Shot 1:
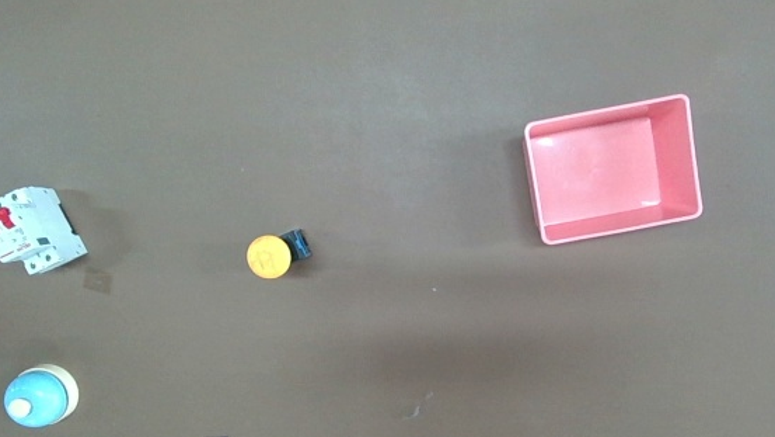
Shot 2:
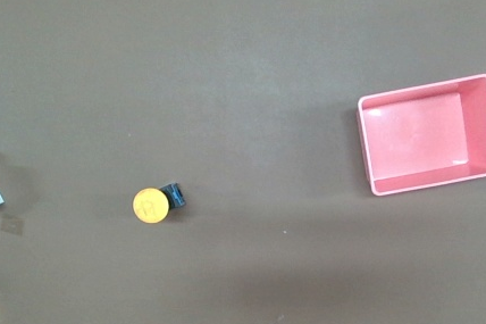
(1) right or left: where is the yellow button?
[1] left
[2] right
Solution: 1
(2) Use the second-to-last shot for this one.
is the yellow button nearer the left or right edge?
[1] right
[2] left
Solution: 2
